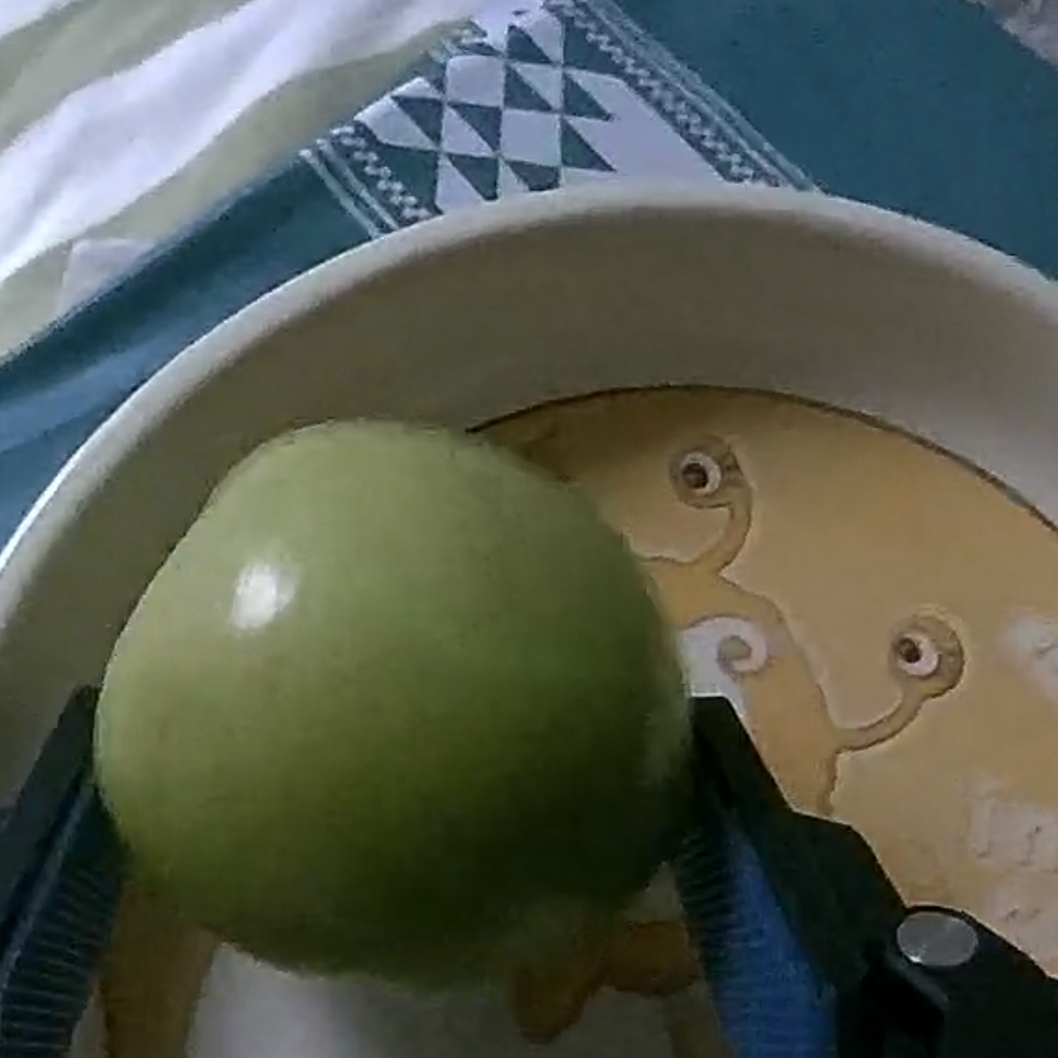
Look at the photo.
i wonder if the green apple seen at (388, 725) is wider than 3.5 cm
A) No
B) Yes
B
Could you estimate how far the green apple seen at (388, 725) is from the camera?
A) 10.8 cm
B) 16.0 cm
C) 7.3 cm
C
